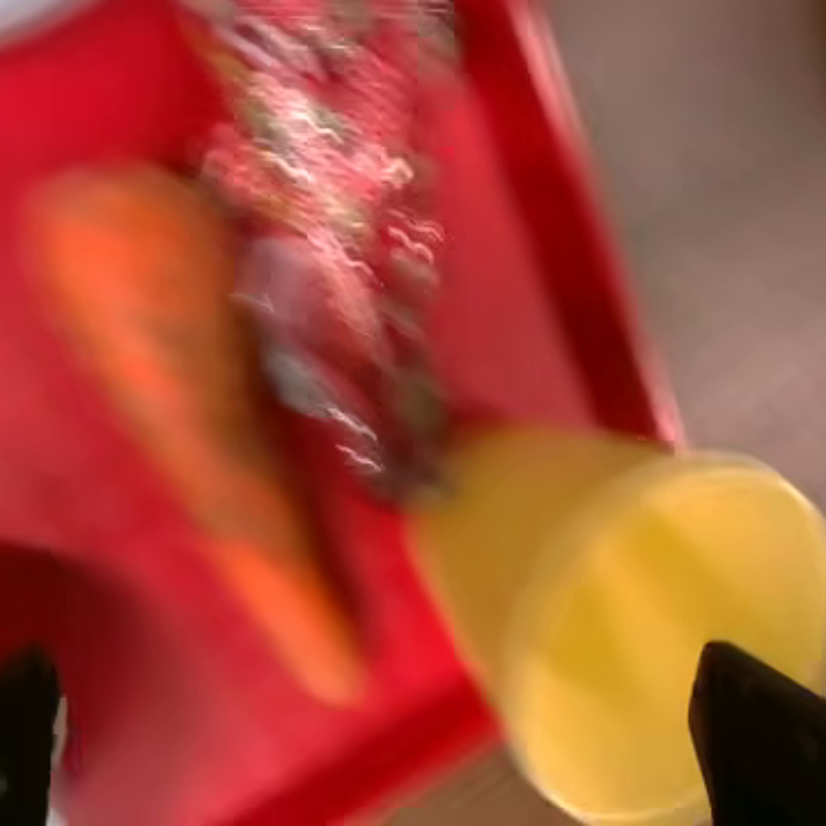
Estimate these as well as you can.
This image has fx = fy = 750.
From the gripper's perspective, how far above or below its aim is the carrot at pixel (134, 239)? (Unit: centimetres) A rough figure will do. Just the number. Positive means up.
+4
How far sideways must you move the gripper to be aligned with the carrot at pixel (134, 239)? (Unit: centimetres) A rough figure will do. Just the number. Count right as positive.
-5
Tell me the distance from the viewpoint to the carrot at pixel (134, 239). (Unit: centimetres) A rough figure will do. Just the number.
14
